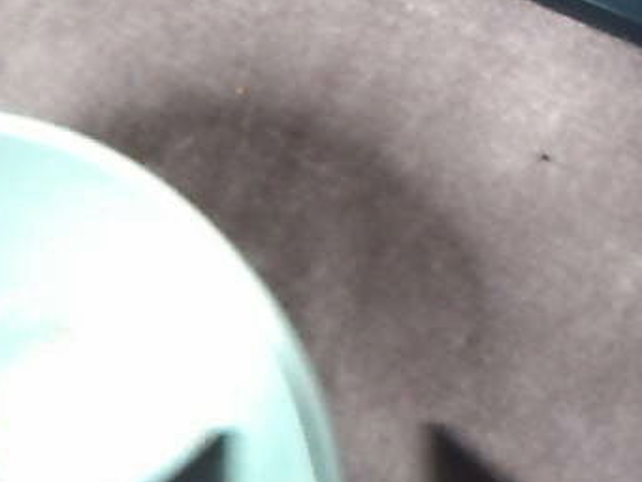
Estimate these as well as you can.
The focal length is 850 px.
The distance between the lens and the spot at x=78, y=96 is 174 mm.
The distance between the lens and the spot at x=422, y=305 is 156 mm.
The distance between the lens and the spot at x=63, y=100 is 175 mm.
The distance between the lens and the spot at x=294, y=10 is 165 mm.
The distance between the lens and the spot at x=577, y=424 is 148 mm.
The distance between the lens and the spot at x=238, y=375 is 154 mm.
